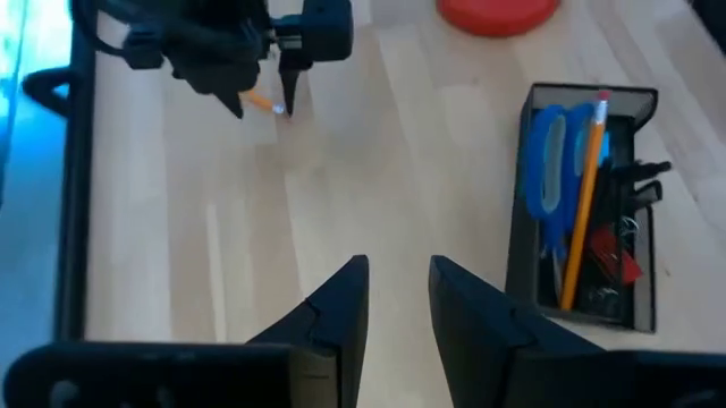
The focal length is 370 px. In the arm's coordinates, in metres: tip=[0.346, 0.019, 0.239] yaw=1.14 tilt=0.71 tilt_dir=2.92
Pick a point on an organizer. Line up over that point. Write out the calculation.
Organizer: at (584, 204)
Going straight down, the gripper lands at: (426, 318)
Error right in the picture: about 0.130 m
Error up in the picture: about 0.081 m
Picture right, in the arm's axes = (cos(yaw), sin(yaw)) = (cos(1.14), sin(1.14)) = (0.418, 0.909)
Picture up, in the arm's axes = (-sin(yaw), cos(yaw)) = (-0.909, 0.418)
Move = error right * picture right + error up * picture up = 0.130 * (0.418, 0.909) + 0.081 * (-0.909, 0.418) = (-0.019, 0.152) m
Target = tip + move = (0.346, 0.019) + (-0.019, 0.152) = (0.327, 0.171) m
Length of the move = sqrt((-0.019)^2 + 0.152^2) = 0.153 m
Lined up before moving (within 0.02 m)? 0.153 >= 0.02, so no
